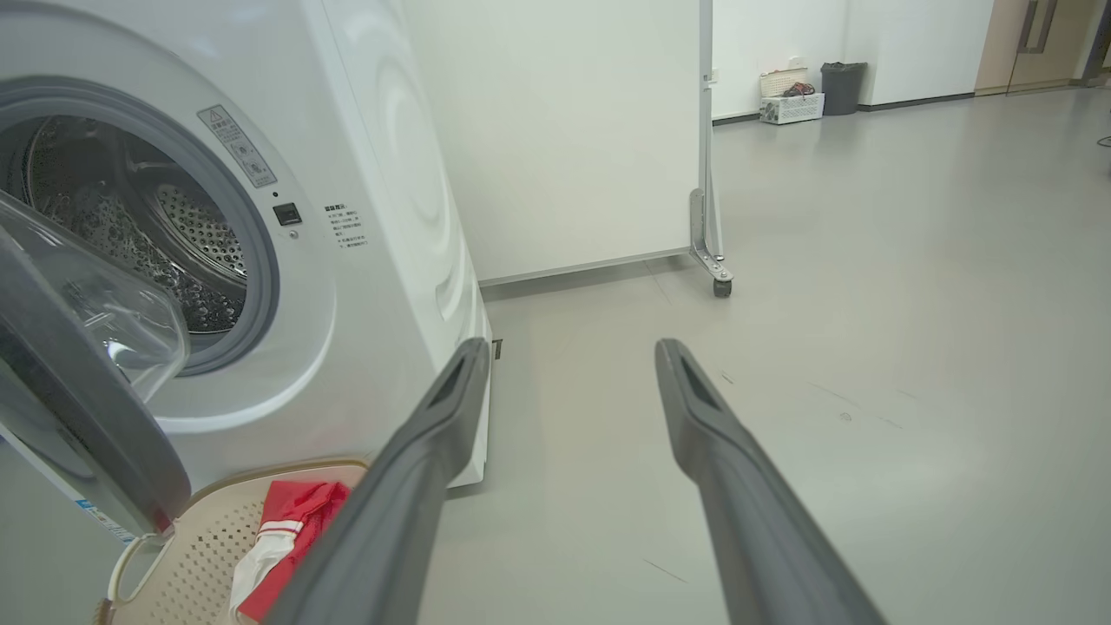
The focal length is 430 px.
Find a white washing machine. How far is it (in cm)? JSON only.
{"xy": [218, 135], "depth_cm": 40.7}
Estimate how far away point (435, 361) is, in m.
0.559
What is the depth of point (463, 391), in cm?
9.4
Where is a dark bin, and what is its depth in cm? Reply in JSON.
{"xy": [843, 76], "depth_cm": 288.3}
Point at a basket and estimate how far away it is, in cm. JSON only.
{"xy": [777, 81], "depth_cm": 312.0}
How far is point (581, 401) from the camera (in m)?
0.867
